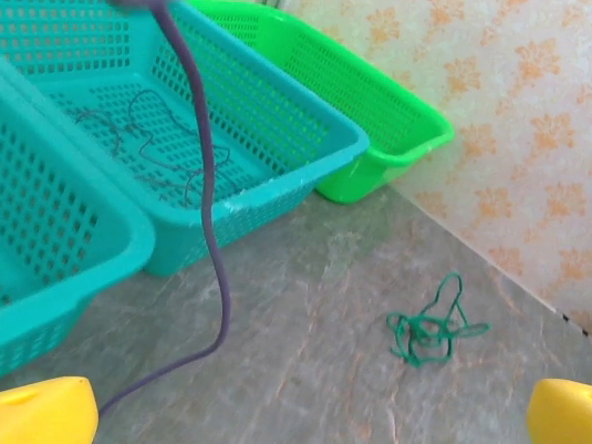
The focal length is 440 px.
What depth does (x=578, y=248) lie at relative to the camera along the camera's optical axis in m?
0.584

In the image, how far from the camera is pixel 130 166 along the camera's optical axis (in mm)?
433

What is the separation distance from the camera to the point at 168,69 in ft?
1.790

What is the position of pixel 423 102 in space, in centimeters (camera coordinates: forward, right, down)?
(64.1, 18.7, -17.6)

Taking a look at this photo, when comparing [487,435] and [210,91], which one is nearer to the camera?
[487,435]

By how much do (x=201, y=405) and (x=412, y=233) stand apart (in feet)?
1.167

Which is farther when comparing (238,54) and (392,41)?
(392,41)

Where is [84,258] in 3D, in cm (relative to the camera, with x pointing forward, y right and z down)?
(26.5, -12.8, 2.2)

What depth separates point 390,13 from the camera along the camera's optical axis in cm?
64.5

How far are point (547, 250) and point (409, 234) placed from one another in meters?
0.224

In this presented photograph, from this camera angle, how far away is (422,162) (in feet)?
2.232

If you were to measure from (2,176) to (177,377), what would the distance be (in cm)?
17.9

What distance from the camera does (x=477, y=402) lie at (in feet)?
1.244

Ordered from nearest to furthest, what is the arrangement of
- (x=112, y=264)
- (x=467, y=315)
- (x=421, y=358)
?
1. (x=112, y=264)
2. (x=421, y=358)
3. (x=467, y=315)

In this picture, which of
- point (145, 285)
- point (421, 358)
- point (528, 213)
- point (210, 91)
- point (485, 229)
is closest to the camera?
point (145, 285)

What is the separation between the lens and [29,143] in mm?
273

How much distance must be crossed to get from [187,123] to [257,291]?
0.251 metres

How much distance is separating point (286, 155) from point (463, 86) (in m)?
0.302

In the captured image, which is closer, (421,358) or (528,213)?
(421,358)

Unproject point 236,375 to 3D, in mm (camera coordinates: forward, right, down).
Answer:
(312, -43, 112)

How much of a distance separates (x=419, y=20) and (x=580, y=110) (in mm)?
247

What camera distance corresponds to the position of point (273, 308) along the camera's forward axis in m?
0.373

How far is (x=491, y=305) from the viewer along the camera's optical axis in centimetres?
50.1
